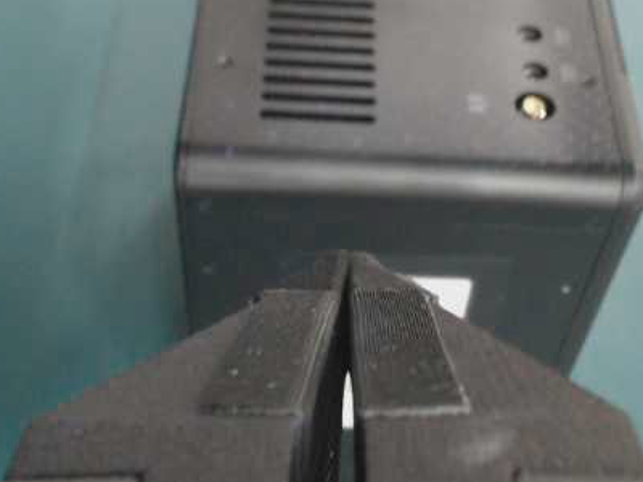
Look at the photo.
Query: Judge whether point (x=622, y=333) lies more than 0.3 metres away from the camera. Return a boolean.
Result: true
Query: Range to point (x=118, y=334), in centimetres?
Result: Looks like 42.9 centimetres.
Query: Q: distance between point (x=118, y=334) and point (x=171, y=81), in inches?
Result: It's about 6.0 inches.
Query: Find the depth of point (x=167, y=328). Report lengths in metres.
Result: The camera is 0.431 metres from point (x=167, y=328).
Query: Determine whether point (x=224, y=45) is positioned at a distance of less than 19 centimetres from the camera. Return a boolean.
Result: false
